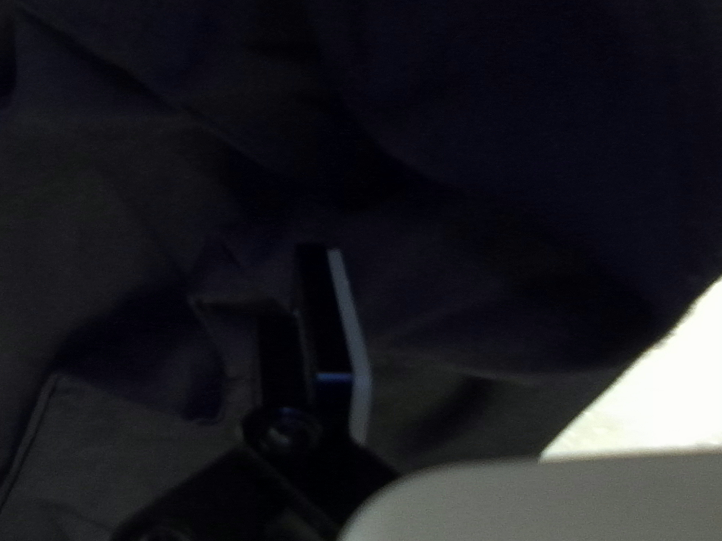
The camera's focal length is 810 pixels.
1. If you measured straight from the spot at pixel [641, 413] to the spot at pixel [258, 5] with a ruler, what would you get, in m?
~0.155 metres
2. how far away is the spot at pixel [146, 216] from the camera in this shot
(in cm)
21.6 centimetres.
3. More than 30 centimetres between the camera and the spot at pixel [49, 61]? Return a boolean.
false
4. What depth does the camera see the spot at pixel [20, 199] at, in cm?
The depth is 21.5 centimetres.
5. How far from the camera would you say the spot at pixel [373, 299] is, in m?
Around 0.174 metres.
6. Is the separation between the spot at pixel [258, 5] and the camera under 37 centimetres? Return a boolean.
true
